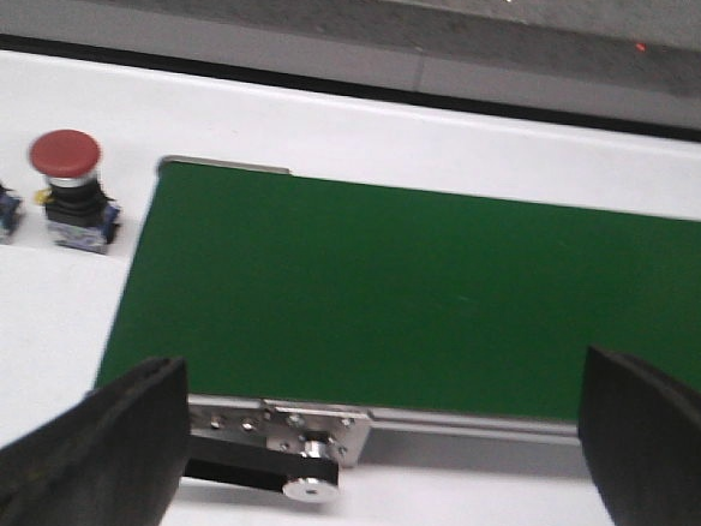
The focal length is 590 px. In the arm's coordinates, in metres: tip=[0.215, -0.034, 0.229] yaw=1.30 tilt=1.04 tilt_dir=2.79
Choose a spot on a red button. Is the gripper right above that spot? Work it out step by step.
Red button: at (65, 151)
Where the gripper would land: below the picture
Gap right in the picture: about -0.164 m
Gap up in the picture: about 0.218 m
Picture right, in the arm's axes = (cos(yaw), sin(yaw)) = (cos(1.30), sin(1.30)) = (0.267, 0.964)
Picture up, in the arm's axes = (-sin(yaw), cos(yaw)) = (-0.964, 0.267)
Move = gap right * picture right + gap up * picture up = -0.164 * (0.267, 0.964) + 0.218 * (-0.964, 0.267) = (-0.254, -0.100) m
Target = tip + move = (0.215, -0.034) + (-0.254, -0.100) = (-0.039, -0.134) m
Distance to move = sqrt((-0.254)^2 + (-0.100)^2) = 0.273 m
Lined up (within 0.02 m)? 0.273 >= 0.02, so no
